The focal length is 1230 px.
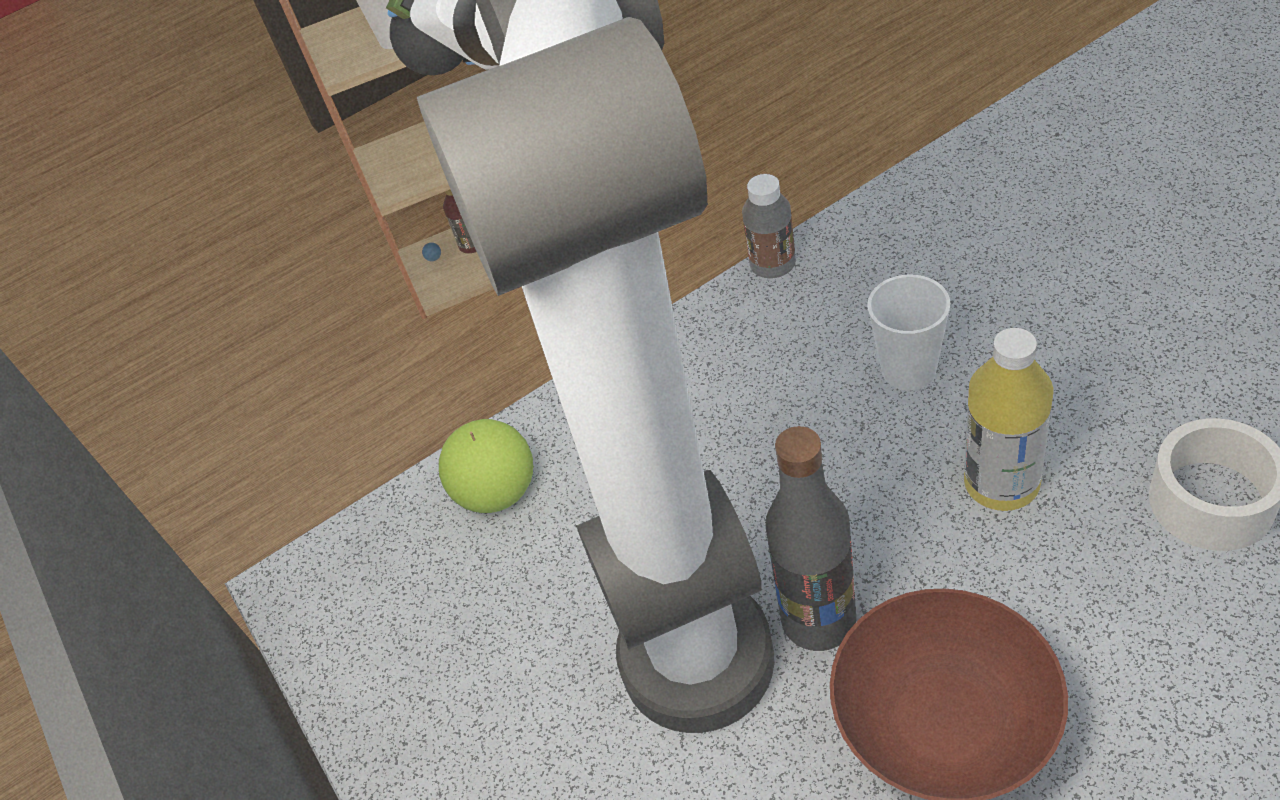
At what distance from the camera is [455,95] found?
51.4cm

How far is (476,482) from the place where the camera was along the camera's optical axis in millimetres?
1049

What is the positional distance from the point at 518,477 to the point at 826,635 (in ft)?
0.979

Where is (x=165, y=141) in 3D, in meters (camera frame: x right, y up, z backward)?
(-1.185, 0.645, -3.061)

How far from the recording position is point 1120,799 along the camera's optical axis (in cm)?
85.3

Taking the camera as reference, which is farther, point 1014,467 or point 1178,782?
point 1014,467

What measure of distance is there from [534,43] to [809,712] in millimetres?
560

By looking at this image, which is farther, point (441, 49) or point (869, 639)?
point (441, 49)

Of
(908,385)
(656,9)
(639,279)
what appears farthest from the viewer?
(908,385)

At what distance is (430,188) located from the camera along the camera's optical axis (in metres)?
2.294

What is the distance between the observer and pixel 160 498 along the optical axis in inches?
91.04

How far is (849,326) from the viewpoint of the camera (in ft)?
3.840

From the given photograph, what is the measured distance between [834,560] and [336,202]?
216.5 centimetres

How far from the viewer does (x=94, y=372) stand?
2.566m

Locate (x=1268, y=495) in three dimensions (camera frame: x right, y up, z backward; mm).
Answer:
(476, -72, -928)

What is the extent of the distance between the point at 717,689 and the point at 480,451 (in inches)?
11.51

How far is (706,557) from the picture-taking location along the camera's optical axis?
2.663ft
